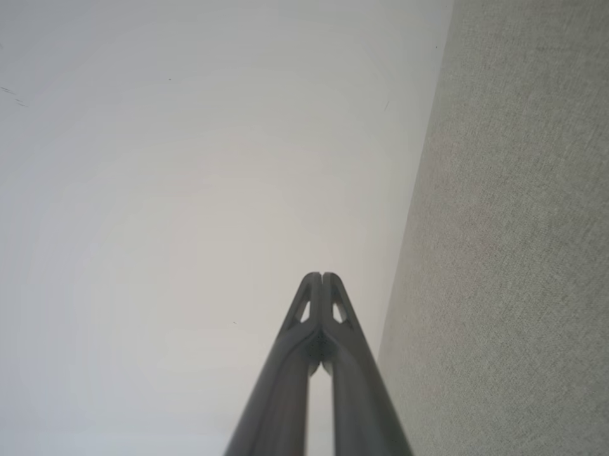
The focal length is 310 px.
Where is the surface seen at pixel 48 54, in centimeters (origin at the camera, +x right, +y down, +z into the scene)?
(-36.2, -24.5, 44.5)

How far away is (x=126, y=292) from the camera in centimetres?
62.2

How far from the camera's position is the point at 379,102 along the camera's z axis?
1.626 feet

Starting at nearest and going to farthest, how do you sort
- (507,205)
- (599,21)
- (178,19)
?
(599,21)
(507,205)
(178,19)

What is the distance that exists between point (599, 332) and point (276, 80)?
0.48 meters

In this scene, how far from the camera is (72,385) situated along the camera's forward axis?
70.8 centimetres

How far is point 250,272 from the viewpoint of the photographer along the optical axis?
1.977ft

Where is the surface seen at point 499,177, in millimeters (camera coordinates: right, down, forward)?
(127, -33, 199)

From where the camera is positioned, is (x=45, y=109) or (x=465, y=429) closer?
(x=465, y=429)

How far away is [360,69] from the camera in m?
0.48

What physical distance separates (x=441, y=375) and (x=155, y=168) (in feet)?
1.65

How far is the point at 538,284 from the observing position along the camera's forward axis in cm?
16.4

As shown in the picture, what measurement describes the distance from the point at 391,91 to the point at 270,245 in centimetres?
33.1

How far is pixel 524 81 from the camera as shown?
0.18 meters

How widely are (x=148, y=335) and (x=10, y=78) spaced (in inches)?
19.61

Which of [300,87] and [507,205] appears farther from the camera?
[300,87]

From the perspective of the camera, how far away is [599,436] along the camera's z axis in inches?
5.02

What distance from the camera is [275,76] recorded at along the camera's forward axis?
0.49m

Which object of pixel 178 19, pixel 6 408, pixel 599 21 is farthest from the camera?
pixel 6 408

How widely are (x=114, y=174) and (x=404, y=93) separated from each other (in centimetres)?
49.0

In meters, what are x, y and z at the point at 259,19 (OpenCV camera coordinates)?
(-0.065, -0.303, 0.456)

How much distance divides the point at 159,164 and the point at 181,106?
4.04 inches

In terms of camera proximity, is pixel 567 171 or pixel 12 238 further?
pixel 12 238
